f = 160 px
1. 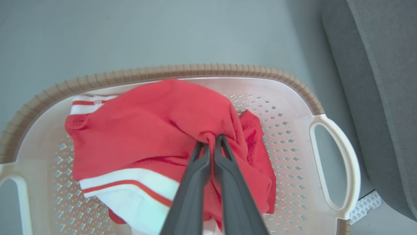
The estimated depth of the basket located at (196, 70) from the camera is 16 cm.
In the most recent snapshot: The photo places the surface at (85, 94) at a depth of 14 cm.
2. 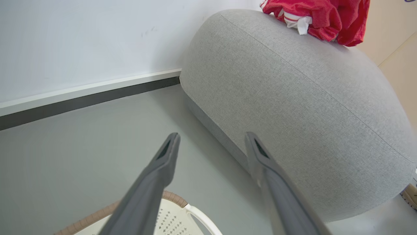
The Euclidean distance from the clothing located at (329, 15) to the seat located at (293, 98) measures 22 cm.
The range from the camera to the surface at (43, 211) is 28 cm.
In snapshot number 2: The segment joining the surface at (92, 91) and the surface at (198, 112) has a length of 30 cm.
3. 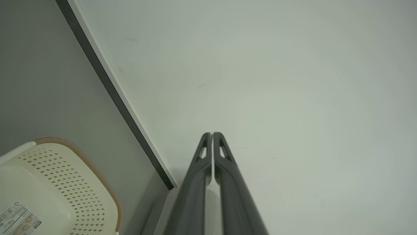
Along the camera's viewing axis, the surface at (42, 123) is 40 cm out.
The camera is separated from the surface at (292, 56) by 51 cm.
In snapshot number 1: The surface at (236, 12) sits 37 cm from the camera.
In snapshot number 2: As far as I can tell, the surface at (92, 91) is 43 cm from the camera.
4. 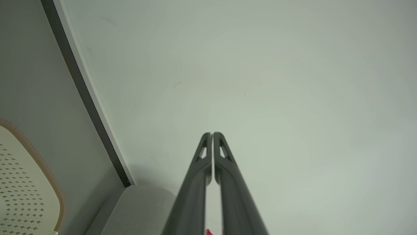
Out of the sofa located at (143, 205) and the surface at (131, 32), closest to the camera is the surface at (131, 32).
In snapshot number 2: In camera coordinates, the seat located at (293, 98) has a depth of 29 cm.
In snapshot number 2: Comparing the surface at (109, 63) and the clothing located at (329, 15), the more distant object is the surface at (109, 63).
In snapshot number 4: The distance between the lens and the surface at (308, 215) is 96 cm.
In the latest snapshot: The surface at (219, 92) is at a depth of 58 cm.
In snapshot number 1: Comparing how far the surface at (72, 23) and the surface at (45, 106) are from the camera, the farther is the surface at (72, 23).
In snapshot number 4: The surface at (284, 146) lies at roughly 70 cm from the camera.
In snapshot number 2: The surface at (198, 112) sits 49 cm from the camera.
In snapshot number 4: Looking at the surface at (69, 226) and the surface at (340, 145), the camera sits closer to the surface at (69, 226).
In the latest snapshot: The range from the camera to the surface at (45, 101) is 46 cm.
